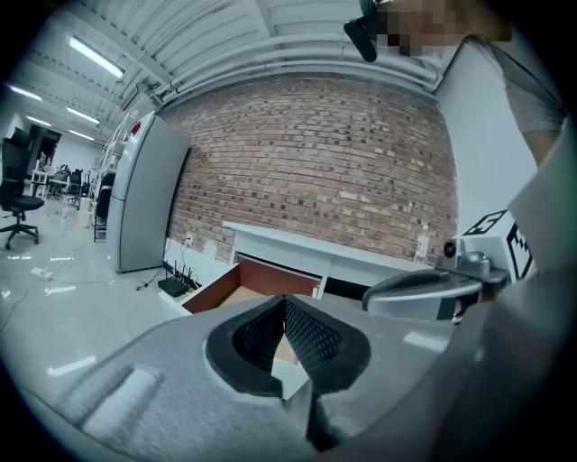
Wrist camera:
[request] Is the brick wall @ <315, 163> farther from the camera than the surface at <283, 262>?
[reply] yes
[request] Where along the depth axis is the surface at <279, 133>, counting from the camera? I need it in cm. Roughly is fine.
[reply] 104 cm
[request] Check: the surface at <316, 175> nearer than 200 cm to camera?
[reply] yes
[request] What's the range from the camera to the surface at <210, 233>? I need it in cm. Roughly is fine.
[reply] 114 cm
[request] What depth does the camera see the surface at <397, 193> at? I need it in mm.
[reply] 800 mm
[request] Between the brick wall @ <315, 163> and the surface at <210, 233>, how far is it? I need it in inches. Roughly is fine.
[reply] 42 in
